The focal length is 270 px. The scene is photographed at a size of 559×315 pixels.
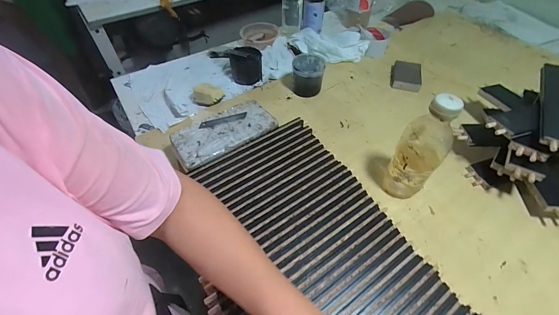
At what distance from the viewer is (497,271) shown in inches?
17.63

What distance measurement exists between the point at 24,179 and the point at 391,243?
433mm

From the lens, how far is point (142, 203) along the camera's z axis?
0.888 feet

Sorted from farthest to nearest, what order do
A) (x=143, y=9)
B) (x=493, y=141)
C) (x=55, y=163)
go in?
(x=143, y=9) → (x=493, y=141) → (x=55, y=163)

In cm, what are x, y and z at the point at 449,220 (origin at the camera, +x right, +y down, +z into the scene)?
(31.1, 11.5, 50.4)

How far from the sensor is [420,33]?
97.2cm

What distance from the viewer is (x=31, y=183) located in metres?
0.183

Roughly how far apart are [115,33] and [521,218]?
64.96 inches

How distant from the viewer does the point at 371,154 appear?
601 millimetres

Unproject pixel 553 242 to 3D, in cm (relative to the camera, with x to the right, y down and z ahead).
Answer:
(47.7, 14.7, 47.9)

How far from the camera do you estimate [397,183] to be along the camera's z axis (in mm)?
518

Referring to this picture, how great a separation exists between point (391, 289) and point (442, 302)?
0.218ft

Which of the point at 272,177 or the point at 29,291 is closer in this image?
the point at 29,291

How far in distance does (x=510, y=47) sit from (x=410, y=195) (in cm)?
70.6

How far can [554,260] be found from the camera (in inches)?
18.02

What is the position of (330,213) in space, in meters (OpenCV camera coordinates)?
(0.083, 0.092, 0.452)

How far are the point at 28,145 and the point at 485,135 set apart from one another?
2.278 feet

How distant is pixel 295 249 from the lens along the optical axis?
0.414 m

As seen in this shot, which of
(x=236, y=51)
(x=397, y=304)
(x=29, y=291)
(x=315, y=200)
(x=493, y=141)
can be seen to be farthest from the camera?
(x=236, y=51)

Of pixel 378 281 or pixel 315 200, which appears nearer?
pixel 378 281

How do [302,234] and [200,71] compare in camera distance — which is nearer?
[302,234]

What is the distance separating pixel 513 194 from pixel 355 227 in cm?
35.6

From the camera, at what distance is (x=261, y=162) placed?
51.6 centimetres
